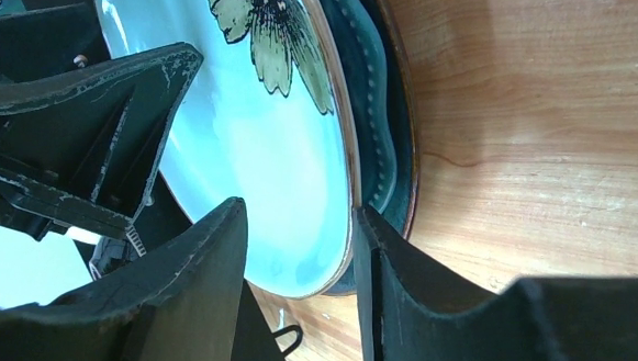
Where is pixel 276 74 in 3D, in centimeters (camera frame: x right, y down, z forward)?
(-1.7, -4.2, 18.2)

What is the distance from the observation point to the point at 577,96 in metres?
0.131

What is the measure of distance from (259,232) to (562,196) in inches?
5.79

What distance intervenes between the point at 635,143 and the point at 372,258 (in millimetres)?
83

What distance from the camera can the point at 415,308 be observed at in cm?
6.4

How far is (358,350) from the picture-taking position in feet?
0.958

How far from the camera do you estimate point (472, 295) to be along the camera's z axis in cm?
7.4

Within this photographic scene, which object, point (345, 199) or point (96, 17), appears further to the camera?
point (96, 17)

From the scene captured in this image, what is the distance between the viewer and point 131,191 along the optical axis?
0.194 m

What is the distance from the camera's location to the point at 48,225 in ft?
0.620

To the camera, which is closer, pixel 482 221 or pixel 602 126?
pixel 602 126

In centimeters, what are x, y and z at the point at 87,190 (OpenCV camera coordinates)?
(-8.7, 0.4, 17.7)

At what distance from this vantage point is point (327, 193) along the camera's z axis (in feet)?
0.618

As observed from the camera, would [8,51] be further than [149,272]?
Yes

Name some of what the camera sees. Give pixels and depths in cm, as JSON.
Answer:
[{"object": "dark teal plate", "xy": [383, 111], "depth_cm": 14.2}]

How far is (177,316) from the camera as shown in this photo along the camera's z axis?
0.079 m

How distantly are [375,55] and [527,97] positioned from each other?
0.049 metres

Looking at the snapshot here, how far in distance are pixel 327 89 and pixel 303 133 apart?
4.5 centimetres
